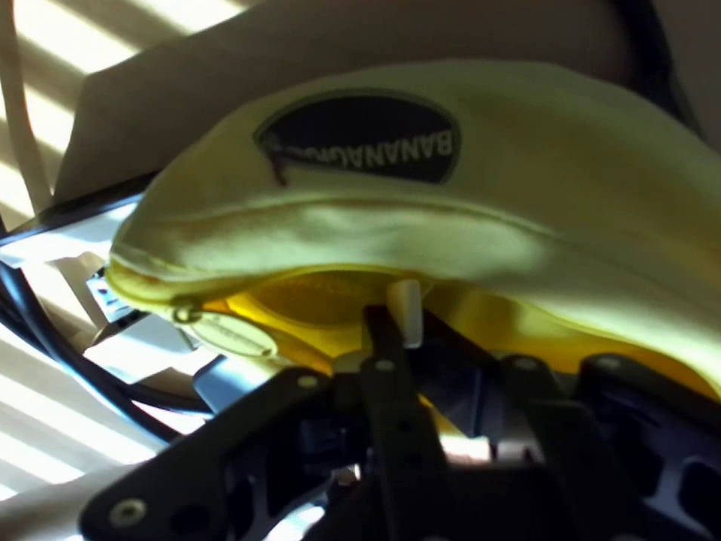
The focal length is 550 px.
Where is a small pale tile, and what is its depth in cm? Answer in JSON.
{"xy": [413, 312], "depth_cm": 14.6}
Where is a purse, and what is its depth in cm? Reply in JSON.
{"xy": [498, 143], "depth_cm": 12.6}
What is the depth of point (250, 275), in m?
0.138
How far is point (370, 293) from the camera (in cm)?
15.7
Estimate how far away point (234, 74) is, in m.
0.179
